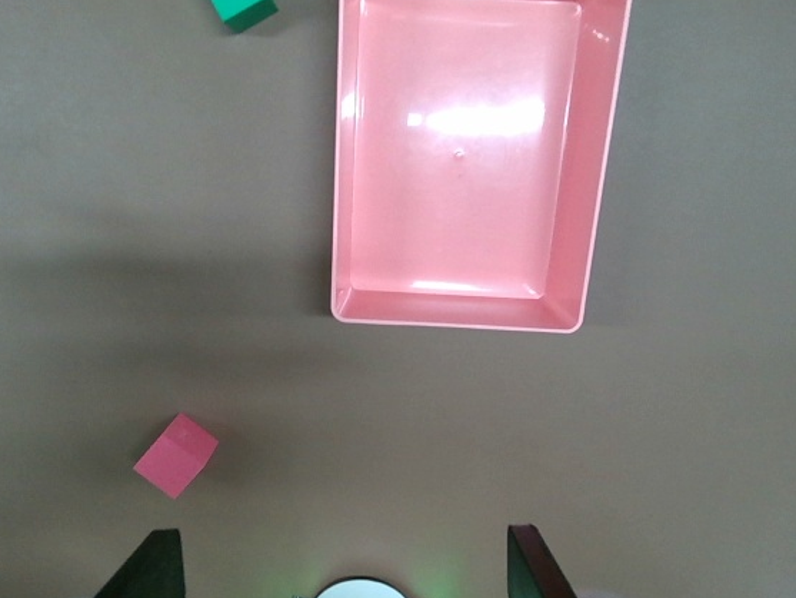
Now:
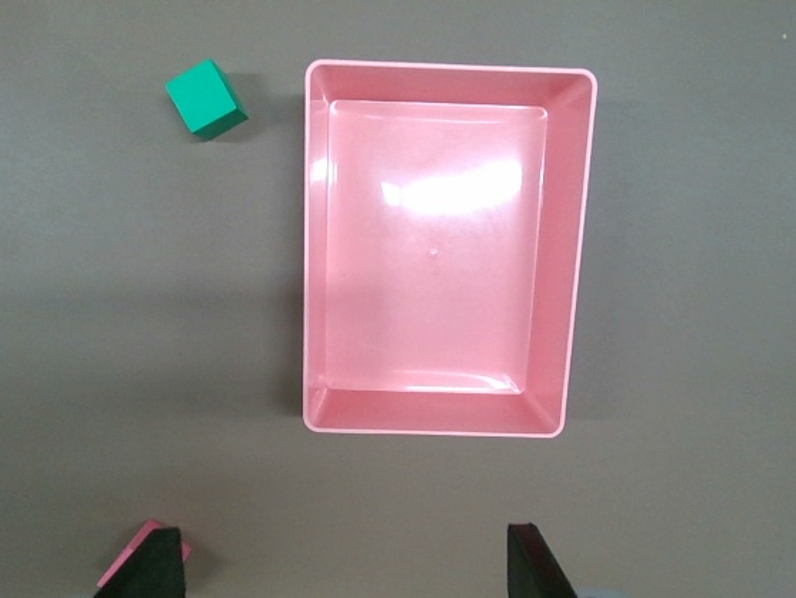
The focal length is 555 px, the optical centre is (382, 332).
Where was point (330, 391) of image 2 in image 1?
[356, 291]
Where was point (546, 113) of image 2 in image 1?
[580, 9]
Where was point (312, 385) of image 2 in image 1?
[338, 285]
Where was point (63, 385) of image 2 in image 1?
[97, 281]
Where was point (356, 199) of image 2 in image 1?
[385, 98]
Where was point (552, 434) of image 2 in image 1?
[570, 329]
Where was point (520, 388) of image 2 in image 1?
[540, 293]
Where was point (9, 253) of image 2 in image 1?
[42, 148]
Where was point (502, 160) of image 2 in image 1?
[532, 60]
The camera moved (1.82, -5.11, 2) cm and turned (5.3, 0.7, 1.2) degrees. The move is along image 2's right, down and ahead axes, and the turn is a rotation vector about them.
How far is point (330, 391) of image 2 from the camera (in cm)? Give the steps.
Same point in image 1: (356, 291)
Lens distortion: small
With the camera's turn undone = (356, 291) rotated by (-5.3, -0.7, -1.2) degrees = (349, 343)
Parallax in y = 343 - 391 = -48 px
Pixels from centre = 343 - 332 = 11 px
Depth = (focal length * move down - pixels from centre * move ahead) / parallax = (555 * (-5.11) - 11 * 2) / (-48) = (-2836.05 - 22) / (-48) = -2858.05 / (-48) = 59.5 cm
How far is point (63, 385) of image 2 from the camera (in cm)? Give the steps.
Same point in image 1: (97, 281)
Lens distortion: small
With the camera's turn undone = (97, 281) rotated by (-5.3, -0.7, -1.2) degrees = (89, 338)
Parallax in y = 338 - 385 = -47 px
Pixels from centre = 338 - 332 = 6 px
Depth = (focal length * move down - pixels from centre * move ahead) / parallax = (555 * (-5.11) - 6 * 2) / (-47) = (-2836.05 - 12) / (-47) = -2848.05 / (-47) = 60.6 cm
